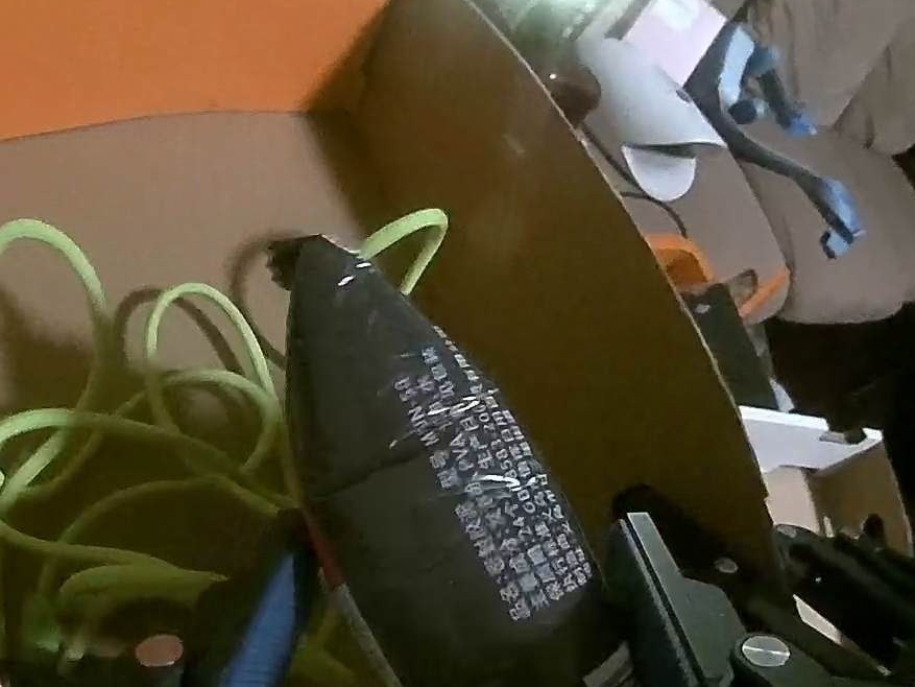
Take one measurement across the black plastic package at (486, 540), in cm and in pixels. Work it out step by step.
Physical size ≈ 4.0 cm
Edge pixels: (351, 609), (564, 501)
Size in pixels = √((564 - 351)² + (609 - 501)²) = 239 px
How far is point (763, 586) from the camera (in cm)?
16.1
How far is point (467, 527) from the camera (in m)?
0.099
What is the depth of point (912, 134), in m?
1.563
